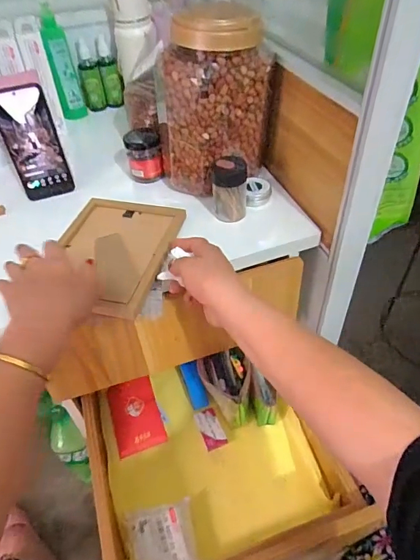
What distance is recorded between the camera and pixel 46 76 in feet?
2.503

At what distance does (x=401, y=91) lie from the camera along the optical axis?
412 mm

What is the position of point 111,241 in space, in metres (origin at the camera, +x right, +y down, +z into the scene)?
(-0.139, -0.053, 0.573)

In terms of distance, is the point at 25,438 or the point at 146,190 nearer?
the point at 25,438

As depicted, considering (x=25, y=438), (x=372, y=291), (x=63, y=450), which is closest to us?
(x=25, y=438)

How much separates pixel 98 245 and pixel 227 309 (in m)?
0.251

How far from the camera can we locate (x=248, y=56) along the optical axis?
52.7 centimetres

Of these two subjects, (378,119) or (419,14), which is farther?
(378,119)

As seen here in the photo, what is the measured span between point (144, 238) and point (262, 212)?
19.0cm

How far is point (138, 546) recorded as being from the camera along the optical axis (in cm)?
55.1

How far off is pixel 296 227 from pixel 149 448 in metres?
0.435

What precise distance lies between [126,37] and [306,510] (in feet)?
3.011

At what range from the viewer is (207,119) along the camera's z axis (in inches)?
21.97

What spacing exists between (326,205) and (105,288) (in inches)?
12.35

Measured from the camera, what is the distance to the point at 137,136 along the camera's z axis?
654 mm

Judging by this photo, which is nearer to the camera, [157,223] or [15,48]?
[157,223]

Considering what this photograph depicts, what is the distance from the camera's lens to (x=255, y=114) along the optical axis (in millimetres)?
582

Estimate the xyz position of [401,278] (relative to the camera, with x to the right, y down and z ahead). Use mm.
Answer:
(621, -4, 1319)

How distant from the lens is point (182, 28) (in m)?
0.524

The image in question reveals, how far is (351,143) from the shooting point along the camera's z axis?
46.3 centimetres

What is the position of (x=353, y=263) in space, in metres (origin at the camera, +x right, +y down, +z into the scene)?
(0.203, -0.023, 0.576)

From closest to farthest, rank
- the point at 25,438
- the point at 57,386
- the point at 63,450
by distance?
the point at 25,438 < the point at 57,386 < the point at 63,450

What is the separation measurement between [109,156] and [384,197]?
488 millimetres
